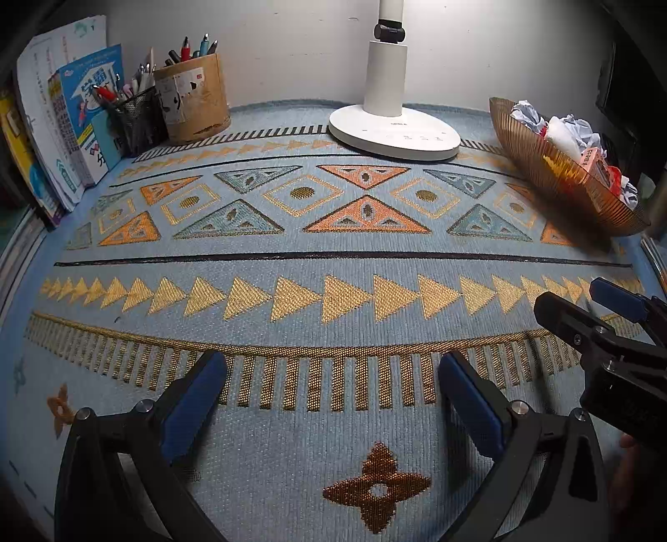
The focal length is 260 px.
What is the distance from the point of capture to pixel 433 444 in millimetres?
89

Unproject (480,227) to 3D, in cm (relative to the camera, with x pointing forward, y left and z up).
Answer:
(17.1, -11.5, 3.9)

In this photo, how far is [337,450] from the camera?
0.295 ft

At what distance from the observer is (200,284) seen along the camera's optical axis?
14.0 centimetres

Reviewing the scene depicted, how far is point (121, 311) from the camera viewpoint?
0.414ft

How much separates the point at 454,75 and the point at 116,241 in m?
0.474

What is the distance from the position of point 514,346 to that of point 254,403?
13.9 cm

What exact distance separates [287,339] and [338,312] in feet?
0.095

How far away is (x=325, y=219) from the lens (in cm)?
17.2

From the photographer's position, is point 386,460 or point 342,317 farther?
point 342,317

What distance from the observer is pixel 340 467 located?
0.085m

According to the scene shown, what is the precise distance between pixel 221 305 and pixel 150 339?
4.9 cm

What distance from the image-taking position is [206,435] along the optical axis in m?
0.090

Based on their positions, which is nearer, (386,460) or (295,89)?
(386,460)

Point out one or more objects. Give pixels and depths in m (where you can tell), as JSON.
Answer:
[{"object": "wooden pen cup", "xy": [194, 100], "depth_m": 0.228}, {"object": "black mesh pen holder", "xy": [136, 119]}, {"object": "patterned blue mat", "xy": [334, 267], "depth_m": 0.147}]

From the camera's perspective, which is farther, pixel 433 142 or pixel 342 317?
pixel 433 142

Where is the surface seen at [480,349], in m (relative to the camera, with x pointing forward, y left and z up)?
(0.115, -0.079, -0.038)

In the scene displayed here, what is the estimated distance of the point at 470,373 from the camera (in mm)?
84
